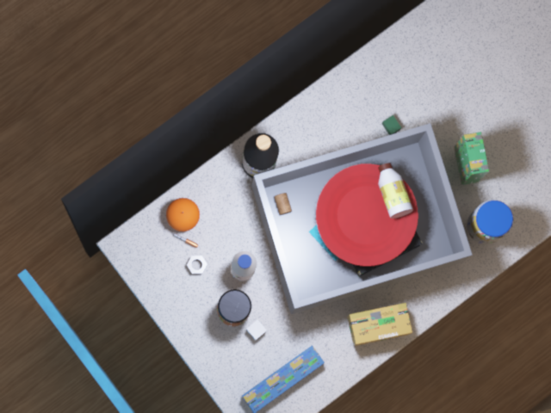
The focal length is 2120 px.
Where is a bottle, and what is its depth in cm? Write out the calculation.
Position in the image: (393, 192)
Edges: (384, 164), (402, 215)
Span in the image = √((402 − 384)² + (215 − 164)²) = 54 px
Actual span ≈ 12.1 cm
Distance from the camera = focal length × actual span / span in the image = 2120 × 12.1 / 54 = 475.0 cm
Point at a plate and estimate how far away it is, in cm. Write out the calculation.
Position in the image: (362, 218)
Edges: (323, 190), (409, 241)
Span in the image = √((409 − 323)² + (241 − 190)²) = 100 px
Actual span ≈ 22.0 cm
Distance from the camera = focal length × actual span / span in the image = 2120 × 22.0 / 100 = 466.4 cm
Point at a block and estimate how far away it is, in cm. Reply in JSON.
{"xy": [391, 125], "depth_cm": 472.1}
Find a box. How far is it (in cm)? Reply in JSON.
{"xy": [471, 158], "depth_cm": 457.3}
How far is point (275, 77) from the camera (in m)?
4.91
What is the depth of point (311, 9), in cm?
570.2
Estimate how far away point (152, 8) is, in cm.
568.5
